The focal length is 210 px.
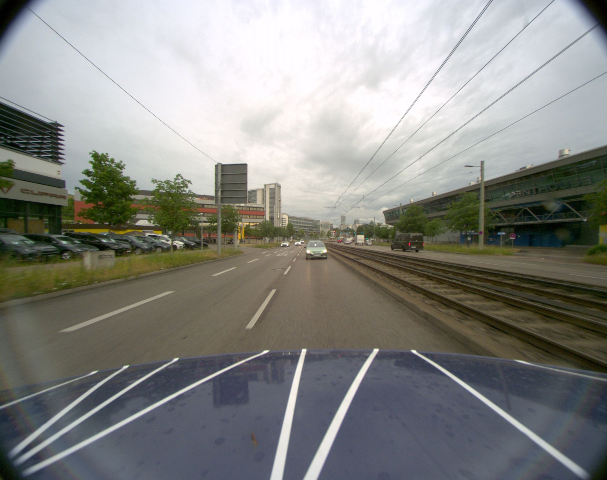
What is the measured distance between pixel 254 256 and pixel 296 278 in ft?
49.9

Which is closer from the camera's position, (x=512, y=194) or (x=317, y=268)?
(x=317, y=268)

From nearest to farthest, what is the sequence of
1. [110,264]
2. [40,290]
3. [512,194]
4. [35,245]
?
[40,290], [110,264], [35,245], [512,194]

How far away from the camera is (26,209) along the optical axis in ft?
66.6

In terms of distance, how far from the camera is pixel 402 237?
29.9m

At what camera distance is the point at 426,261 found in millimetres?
14780

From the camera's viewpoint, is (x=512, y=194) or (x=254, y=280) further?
(x=512, y=194)

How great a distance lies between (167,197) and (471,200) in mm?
37046

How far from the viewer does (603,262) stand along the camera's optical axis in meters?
15.4

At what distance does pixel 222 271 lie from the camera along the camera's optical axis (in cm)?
1205

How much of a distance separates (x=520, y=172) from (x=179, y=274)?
60.8m

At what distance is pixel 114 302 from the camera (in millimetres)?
6241

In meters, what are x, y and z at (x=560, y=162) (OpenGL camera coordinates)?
(43.40, 13.54, -36.14)

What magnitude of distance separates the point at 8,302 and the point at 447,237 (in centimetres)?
8510

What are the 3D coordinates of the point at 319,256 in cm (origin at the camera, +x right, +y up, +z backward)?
(123, -121, -1766)

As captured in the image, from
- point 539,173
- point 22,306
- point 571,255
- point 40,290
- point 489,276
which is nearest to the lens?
point 22,306

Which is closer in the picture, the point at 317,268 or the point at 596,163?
the point at 317,268

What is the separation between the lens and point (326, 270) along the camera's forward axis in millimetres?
11238

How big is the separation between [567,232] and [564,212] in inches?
144

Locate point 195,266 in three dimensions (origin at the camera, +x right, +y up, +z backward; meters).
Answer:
(-7.39, -1.63, -14.45)

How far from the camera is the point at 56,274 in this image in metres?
8.14

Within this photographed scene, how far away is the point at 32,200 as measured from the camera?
804 inches

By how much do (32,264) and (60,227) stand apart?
16.0 metres
